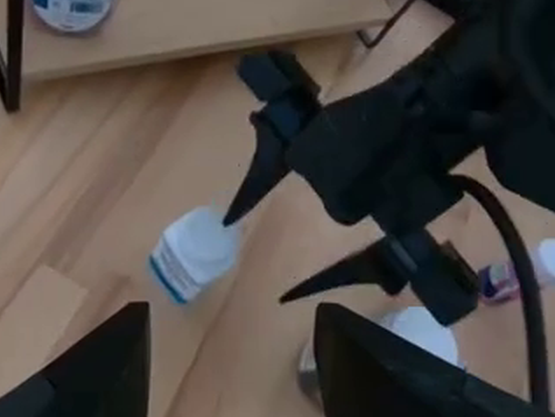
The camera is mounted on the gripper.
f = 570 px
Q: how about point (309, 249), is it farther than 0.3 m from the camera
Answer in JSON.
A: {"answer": true}
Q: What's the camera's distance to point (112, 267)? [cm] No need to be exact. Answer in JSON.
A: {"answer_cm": 42}
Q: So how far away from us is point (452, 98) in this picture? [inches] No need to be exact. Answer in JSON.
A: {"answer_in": 11}
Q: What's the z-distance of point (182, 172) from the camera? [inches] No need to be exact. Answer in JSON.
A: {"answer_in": 19}
